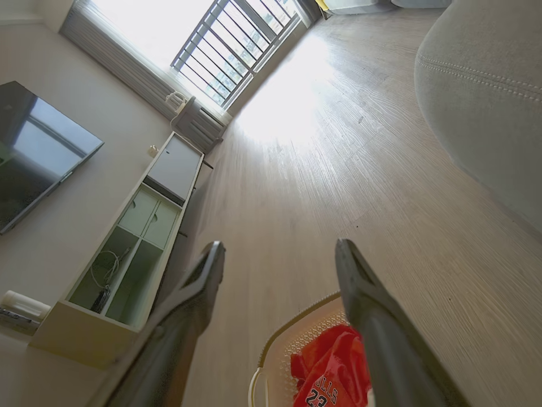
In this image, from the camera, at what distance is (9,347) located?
1.219 meters

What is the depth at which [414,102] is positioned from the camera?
0.918m

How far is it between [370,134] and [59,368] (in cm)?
173.0

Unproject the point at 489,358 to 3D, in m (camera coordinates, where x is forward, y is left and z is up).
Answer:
(0.412, -0.337, -0.239)

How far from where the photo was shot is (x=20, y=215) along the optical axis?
1.564 metres

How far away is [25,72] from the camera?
2.517m

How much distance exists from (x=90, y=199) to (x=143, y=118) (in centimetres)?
161.4

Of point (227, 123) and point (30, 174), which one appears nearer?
point (30, 174)

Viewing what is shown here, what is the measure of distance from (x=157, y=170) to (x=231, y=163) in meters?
0.629

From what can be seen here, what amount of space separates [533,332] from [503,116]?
0.349 m

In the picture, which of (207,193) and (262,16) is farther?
(262,16)

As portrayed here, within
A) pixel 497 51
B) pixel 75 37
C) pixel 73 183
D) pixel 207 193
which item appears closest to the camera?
pixel 497 51

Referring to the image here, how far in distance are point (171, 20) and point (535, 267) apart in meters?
4.352

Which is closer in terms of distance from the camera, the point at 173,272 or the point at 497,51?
the point at 497,51

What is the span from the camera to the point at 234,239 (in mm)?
1458

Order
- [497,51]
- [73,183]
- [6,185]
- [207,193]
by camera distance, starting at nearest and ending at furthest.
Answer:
[497,51], [6,185], [73,183], [207,193]

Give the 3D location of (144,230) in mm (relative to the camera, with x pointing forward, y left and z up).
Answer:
(1683, 755, -162)

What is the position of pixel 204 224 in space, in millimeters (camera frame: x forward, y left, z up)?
(2017, 476, -150)

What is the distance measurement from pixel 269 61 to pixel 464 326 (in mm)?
3737

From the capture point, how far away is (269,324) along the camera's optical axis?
867 mm

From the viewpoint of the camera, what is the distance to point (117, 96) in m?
3.243

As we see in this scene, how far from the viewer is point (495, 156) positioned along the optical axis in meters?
0.292

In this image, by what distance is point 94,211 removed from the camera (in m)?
1.998
